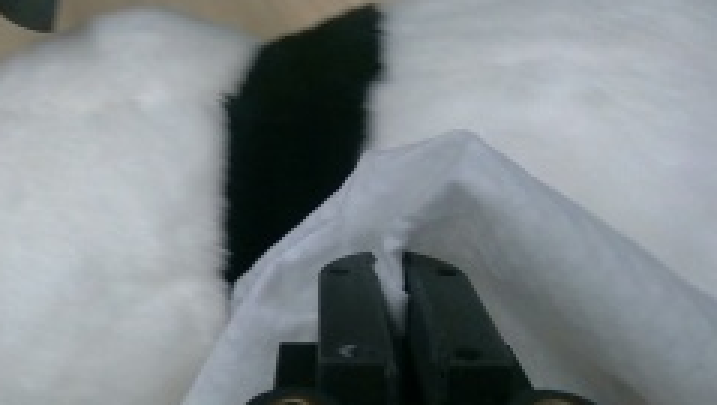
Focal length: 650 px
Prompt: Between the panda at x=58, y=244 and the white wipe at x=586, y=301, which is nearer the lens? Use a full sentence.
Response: Between the white wipe at x=586, y=301 and the panda at x=58, y=244, the lens is nearest to the white wipe.

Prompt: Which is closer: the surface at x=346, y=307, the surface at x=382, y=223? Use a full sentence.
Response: Of the surface at x=346, y=307 and the surface at x=382, y=223, the one in front from the camera's view is the surface at x=346, y=307.

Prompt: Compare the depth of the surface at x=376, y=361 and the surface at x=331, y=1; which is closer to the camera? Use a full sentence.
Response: Of the surface at x=376, y=361 and the surface at x=331, y=1, the shallower in depth is the surface at x=376, y=361.

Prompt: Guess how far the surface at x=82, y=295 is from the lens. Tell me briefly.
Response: The depth of the surface at x=82, y=295 is 133 millimetres.

